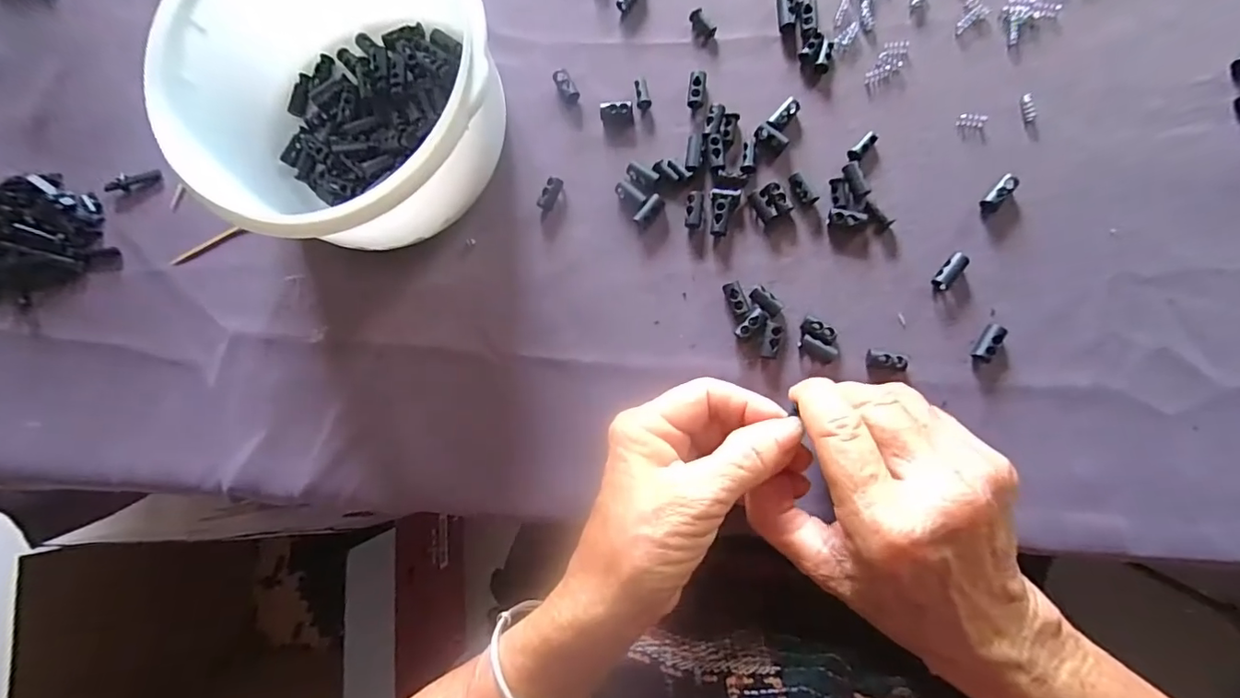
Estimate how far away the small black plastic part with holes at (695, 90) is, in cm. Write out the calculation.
Edges: (698, 70), (695, 110)
Real span ≈ 2.2 cm
Span in pixels = √((698 - 695)² + (110 - 70)²) = 40 px
Focal length ≈ 530 px
Depth = focal length × real span / span in pixels = 530 × 2.2 / 40 = 29.1 cm
